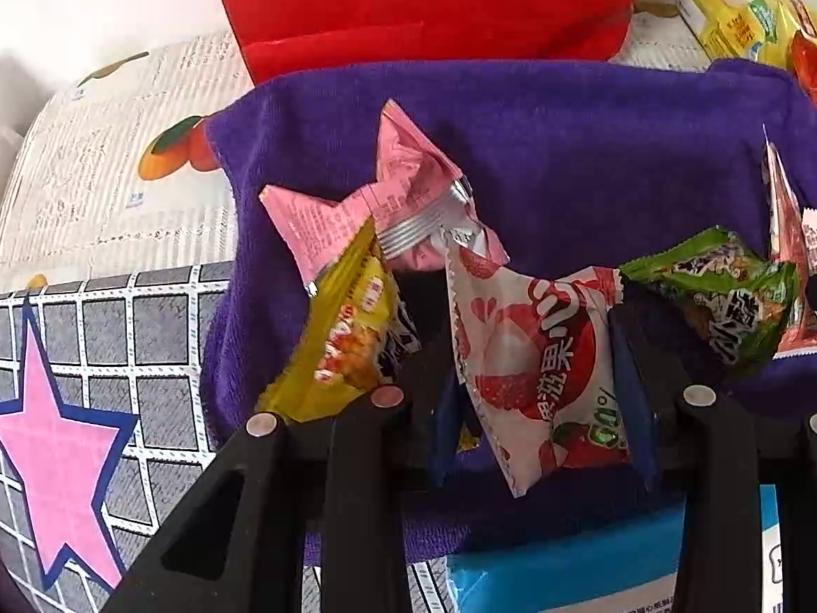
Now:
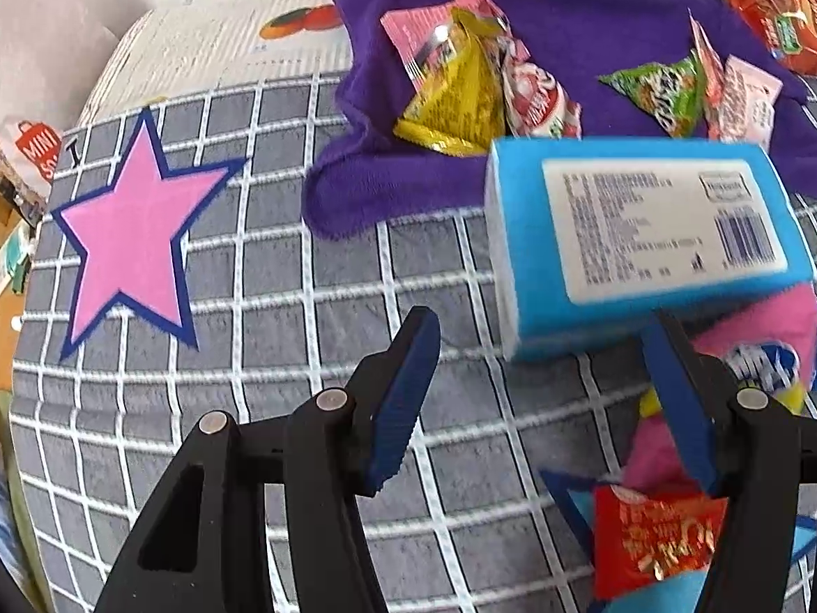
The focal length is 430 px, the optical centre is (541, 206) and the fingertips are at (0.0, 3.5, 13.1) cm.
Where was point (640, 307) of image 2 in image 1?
out of view
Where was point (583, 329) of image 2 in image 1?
out of view
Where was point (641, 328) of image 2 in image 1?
out of view
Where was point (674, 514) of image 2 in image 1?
out of view
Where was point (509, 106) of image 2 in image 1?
[478, 405]
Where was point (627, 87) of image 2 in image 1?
[671, 296]
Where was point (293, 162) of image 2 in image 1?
[185, 439]
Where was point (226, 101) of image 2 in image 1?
[98, 310]
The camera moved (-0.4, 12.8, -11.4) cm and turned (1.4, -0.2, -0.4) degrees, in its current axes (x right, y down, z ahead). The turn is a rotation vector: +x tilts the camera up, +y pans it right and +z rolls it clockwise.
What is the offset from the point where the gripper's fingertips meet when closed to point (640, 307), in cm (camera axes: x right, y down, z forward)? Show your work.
In image 1: out of view, so can't triangulate
Depth ~ 16.2 cm
Right of the camera ~ 3.9 cm
Down from the camera ~ 3.9 cm
Offset = (right, down, depth) - fingertips = (3.9, 3.9, 16.2) - (0.0, 3.5, 13.1) = (3.9, 0.4, 3.1) cm
Between the fingers? no
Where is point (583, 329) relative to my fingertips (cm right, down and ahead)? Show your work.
In image 1: out of view, so can't triangulate
Depth ~ 16.2 cm
Right of the camera ~ 1.7 cm
Down from the camera ~ 4.8 cm
Offset = (right, down, depth) - fingertips = (1.7, 4.8, 16.2) - (0.0, 3.5, 13.1) = (1.7, 1.3, 3.1) cm
Between the fingers? no
